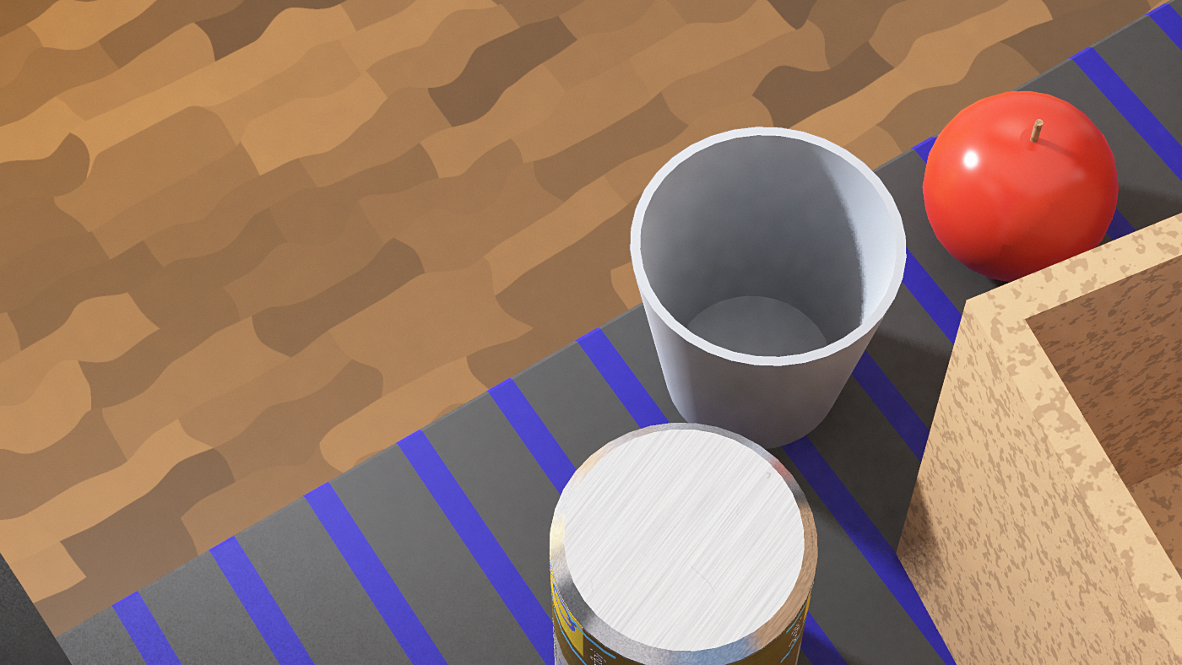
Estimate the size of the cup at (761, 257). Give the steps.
Real size ≈ 10.2 cm
Edges: (676, 406), (829, 141)
Apparent size = √((829 - 676)² + (406 - 141)²) = 306 px
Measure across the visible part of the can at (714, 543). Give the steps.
Real size ≈ 7.3 cm
Edges: (550, 543), (816, 543)
Apparent size = 816 - 550 = 266 px
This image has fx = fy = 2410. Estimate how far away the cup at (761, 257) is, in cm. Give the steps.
Depth = focal length × real size / apparent size = 2410 × 10.2 / 306 = 80.3 cm
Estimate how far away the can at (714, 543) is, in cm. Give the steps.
Depth = focal length × real size / apparent size = 2410 × 7.3 / 266 = 66.1 cm
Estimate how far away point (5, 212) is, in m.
1.863
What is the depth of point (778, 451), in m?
0.795
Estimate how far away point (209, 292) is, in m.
1.829
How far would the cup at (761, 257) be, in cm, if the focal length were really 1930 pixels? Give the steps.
Depth = focal length × real size / apparent size = 1930 × 10.2 / 306 = 64.3 cm
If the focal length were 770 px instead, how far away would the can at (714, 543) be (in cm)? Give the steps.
Depth = focal length × real size / apparent size = 770 × 7.3 / 266 = 21.1 cm
